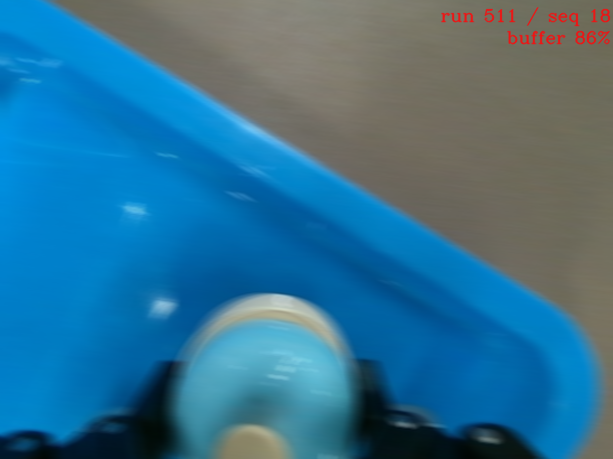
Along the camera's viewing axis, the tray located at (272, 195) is 0.152 m out.
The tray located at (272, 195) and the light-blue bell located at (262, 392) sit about 0.066 m from each other.
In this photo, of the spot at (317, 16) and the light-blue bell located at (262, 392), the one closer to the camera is the light-blue bell located at (262, 392).
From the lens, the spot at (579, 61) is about 0.167 m away.
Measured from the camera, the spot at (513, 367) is 0.167 m away.
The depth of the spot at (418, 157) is 0.172 m.
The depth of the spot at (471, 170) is 0.173 m.
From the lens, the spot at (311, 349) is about 0.126 m away.
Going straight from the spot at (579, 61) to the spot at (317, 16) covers 0.102 m.
